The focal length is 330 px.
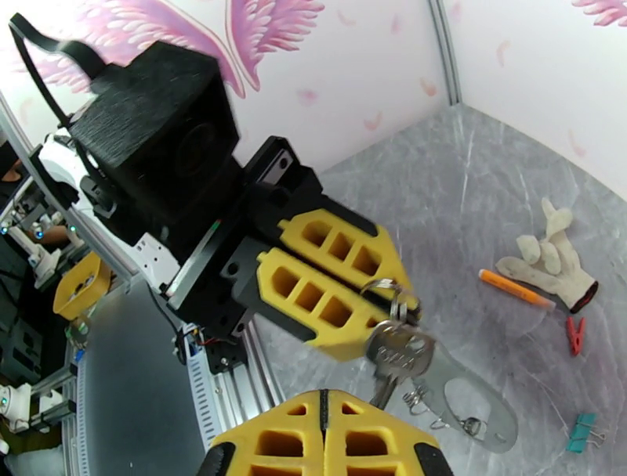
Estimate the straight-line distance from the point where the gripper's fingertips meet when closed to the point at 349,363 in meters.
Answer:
0.368

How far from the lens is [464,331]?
0.408 metres

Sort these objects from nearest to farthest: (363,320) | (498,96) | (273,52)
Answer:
(363,320), (273,52), (498,96)

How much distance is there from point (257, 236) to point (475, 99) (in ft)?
2.812

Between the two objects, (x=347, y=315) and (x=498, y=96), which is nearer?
(x=347, y=315)

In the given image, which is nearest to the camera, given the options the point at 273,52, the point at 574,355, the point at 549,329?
the point at 574,355

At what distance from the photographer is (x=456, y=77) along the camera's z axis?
78.7cm

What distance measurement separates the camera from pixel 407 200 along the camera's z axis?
24.35 inches

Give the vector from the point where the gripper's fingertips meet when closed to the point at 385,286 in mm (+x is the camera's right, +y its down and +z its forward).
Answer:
(21, -32, 31)

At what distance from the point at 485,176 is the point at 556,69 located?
0.969 ft

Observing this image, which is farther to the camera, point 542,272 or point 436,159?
point 436,159

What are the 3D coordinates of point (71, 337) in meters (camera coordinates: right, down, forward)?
(-0.675, 0.264, 0.654)

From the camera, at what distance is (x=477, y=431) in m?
0.309

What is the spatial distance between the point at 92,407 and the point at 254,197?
2.262ft

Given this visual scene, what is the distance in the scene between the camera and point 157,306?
63.3 centimetres

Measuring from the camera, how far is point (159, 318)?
61.4 cm

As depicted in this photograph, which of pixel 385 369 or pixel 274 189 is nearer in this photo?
pixel 385 369

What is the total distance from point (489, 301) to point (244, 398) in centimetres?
38.6

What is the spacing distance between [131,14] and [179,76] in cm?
64.8

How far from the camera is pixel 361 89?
74.9 cm

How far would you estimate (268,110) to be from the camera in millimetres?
695

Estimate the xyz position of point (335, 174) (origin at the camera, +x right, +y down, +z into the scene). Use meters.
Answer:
(0.030, -0.148, 0.749)

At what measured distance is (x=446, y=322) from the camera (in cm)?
42.6

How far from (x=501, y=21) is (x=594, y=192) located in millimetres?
418

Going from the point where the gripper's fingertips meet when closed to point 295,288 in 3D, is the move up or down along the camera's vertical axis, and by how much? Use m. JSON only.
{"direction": "up", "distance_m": 0.031}

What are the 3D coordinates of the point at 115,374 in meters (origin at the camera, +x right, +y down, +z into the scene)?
(-0.432, 0.282, 0.541)

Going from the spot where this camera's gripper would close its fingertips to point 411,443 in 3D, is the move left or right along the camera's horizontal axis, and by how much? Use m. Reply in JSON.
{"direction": "right", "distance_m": 0.018}
